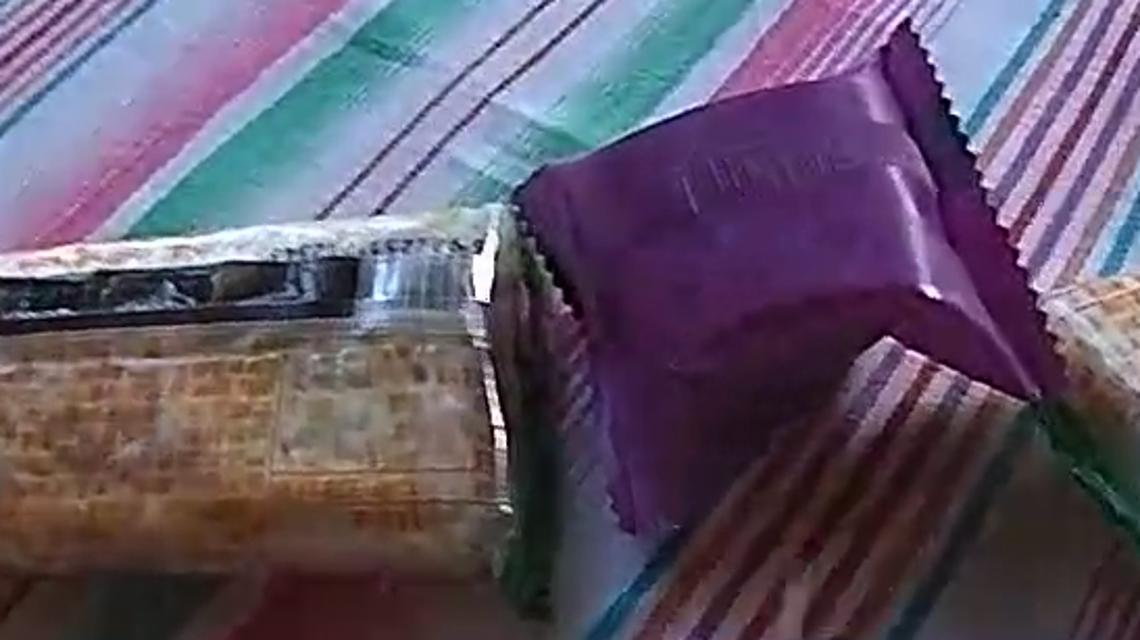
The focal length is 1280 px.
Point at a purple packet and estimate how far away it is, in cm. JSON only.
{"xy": [734, 247], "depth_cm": 14.9}
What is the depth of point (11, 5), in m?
0.234
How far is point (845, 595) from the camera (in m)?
0.157
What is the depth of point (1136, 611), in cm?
15.2
